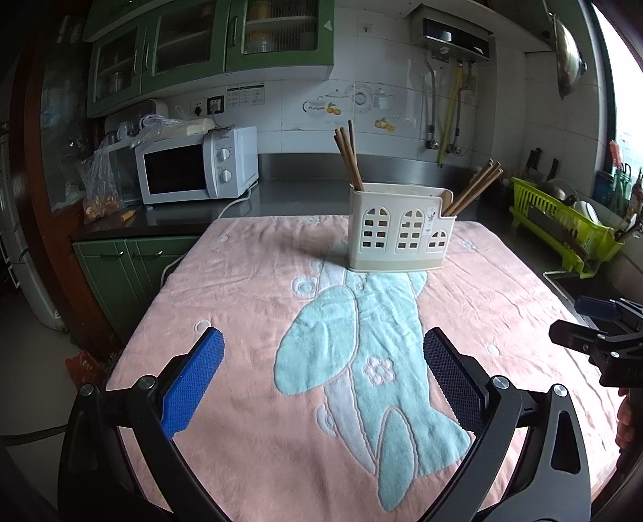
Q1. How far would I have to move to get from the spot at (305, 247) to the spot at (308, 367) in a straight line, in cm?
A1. approximately 28.2 cm

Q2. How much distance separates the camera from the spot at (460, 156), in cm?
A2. approximately 107.3 cm

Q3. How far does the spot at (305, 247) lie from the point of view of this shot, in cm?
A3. approximately 50.4 cm

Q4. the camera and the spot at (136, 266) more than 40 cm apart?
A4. yes

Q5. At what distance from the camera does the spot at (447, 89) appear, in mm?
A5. approximately 892 mm

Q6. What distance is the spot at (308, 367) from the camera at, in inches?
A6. approximately 10.4 in

